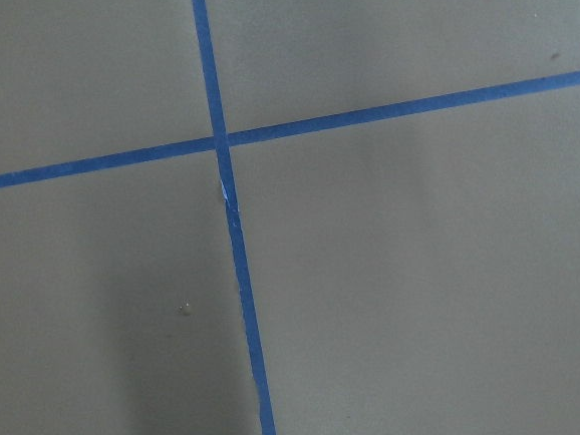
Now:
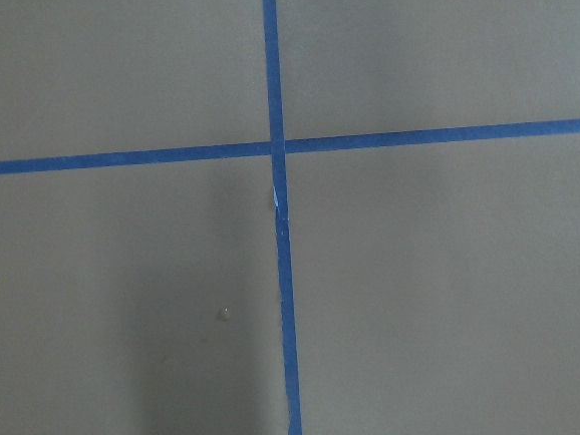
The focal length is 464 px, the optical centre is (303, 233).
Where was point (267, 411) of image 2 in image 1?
[237, 398]
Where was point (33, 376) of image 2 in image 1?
[7, 388]
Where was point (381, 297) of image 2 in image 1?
[336, 276]
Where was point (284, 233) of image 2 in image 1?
[236, 224]
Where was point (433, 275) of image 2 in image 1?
[385, 250]
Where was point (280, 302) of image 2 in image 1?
[239, 291]
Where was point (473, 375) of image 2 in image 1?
[432, 342]
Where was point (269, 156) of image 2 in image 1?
[213, 151]
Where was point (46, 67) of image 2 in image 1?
out of view
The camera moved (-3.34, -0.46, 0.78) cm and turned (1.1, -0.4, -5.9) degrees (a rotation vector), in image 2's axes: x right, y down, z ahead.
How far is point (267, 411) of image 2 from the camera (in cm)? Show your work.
Match in image 1: (237, 398)
Lens distortion: small
Corrected for the turn = (237, 398) rotated by (-1.1, 0.4, 5.9) degrees = (223, 400)
Shift in x = 223 - 267 = -44 px
Pixels from centre = 223 - 303 = -80 px
Depth = (focal length · move right - pixels from centre · move ahead) / shift = (464 · (-3.34) - (-80) · 0.78) / (-44) = (-1549.76 - (-62.4)) / (-44) = -1487.36 / (-44) = 33.8 cm
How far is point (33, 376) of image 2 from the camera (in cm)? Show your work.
Match in image 1: (7, 388)
Lens distortion: small
Corrected for the turn = (7, 388) rotated by (-1.1, 0.4, 5.9) degrees = (-5, 366)
Shift in x = -5 - 33 = -38 px
Pixels from centre = -5 - 303 = -308 px
Depth = (focal length · move right - pixels from centre · move ahead) / shift = (464 · (-3.34) - (-308) · 0.78) / (-38) = (-1549.76 - (-240.24)) / (-38) = -1309.52 / (-38) = 34.5 cm
